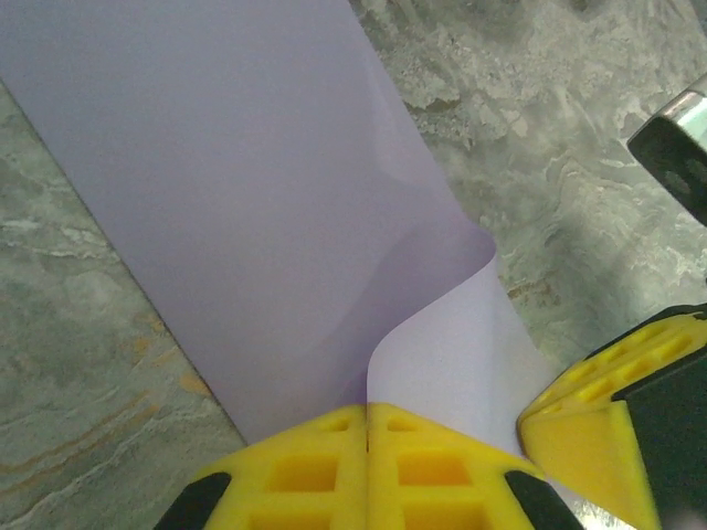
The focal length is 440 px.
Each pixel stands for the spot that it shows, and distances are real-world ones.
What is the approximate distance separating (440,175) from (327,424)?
0.318ft

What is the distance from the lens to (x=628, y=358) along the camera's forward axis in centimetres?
13.2

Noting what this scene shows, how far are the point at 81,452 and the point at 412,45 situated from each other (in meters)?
0.154

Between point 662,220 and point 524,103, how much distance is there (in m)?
0.121

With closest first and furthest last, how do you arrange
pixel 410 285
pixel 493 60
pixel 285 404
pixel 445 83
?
1. pixel 285 404
2. pixel 410 285
3. pixel 445 83
4. pixel 493 60

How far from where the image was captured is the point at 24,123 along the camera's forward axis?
8.6cm

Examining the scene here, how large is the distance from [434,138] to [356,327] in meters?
0.075

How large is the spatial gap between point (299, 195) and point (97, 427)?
0.069m

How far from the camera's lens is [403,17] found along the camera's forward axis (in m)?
0.156

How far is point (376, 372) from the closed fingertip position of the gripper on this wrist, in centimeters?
2.6

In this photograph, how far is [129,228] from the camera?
0.092 meters

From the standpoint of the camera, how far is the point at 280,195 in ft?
0.371

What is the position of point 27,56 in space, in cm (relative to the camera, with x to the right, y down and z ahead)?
(-6.8, -4.3, 8.8)

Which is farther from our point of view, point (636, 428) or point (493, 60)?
point (493, 60)

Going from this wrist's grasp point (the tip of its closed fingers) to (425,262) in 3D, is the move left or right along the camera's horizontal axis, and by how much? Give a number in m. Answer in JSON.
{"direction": "right", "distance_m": 0.020}

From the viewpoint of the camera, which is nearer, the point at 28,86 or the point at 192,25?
the point at 28,86

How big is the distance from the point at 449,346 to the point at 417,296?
0.74 inches

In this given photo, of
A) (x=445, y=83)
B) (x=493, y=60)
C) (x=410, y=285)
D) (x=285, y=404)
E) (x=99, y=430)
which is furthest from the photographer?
(x=493, y=60)

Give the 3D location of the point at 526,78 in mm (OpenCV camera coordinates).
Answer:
(75, -84, 193)

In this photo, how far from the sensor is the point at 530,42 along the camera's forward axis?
0.202 metres

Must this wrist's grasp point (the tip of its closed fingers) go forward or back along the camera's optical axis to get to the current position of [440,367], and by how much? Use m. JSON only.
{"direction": "forward", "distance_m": 0.037}

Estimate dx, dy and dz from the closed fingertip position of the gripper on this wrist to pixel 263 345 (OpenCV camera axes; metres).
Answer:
(-0.024, -0.016, 0.009)

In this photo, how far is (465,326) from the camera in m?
0.140

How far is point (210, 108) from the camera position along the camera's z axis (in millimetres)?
107

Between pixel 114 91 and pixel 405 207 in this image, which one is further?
pixel 405 207

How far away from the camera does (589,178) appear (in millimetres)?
206

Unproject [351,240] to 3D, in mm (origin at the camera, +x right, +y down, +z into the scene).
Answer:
(-2, -7, 122)
